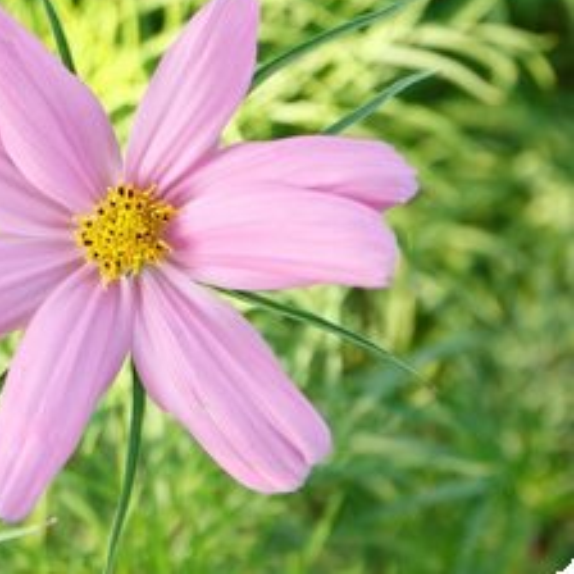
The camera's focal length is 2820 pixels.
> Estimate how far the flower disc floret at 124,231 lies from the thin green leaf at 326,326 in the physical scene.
36 millimeters
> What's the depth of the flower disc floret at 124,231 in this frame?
366 millimeters
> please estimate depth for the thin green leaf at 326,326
339 millimeters
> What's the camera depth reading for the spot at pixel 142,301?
363 millimeters
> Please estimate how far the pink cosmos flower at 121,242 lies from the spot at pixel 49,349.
20 millimeters
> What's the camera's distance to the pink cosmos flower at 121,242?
365 millimeters
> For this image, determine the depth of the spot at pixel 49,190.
364 millimeters
